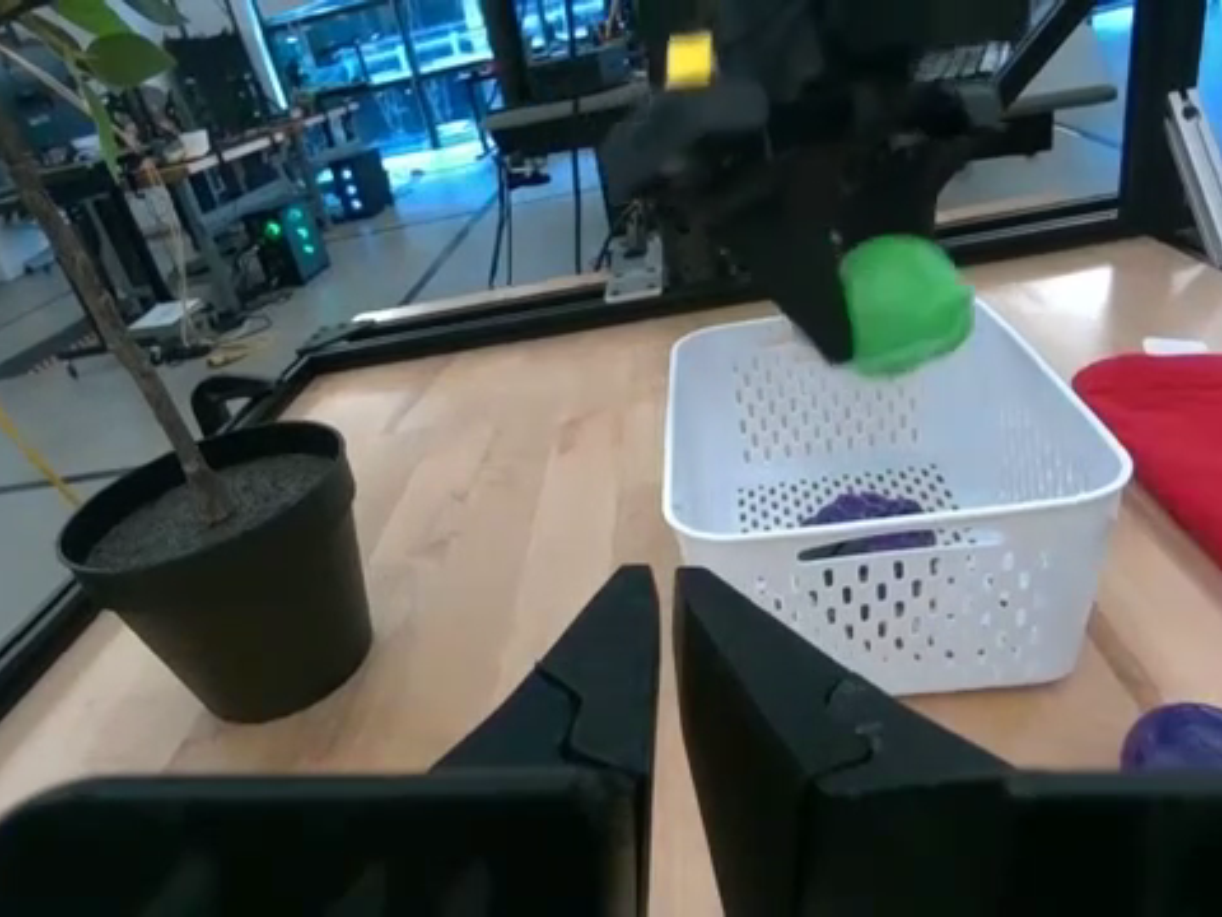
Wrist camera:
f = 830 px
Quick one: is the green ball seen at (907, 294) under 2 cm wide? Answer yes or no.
no
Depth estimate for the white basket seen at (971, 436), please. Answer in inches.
15.4 in
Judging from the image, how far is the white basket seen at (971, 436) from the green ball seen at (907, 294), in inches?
5.3 in
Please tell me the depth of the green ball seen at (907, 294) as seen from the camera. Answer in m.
0.285 m
